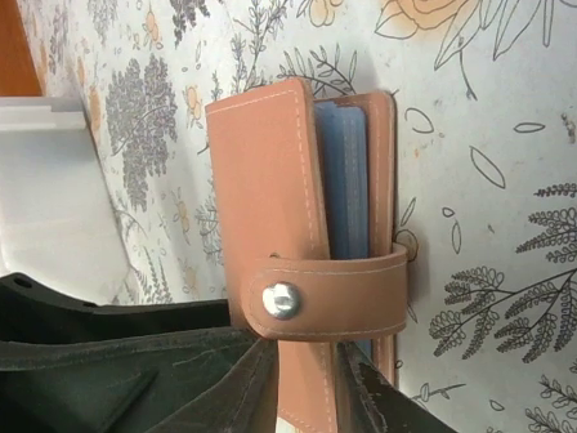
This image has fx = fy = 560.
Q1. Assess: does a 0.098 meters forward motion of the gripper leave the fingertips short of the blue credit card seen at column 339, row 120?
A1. No

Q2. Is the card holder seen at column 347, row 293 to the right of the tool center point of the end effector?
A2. Yes

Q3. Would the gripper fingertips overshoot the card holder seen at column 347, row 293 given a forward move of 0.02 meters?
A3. Yes

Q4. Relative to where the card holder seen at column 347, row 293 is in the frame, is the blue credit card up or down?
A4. Up

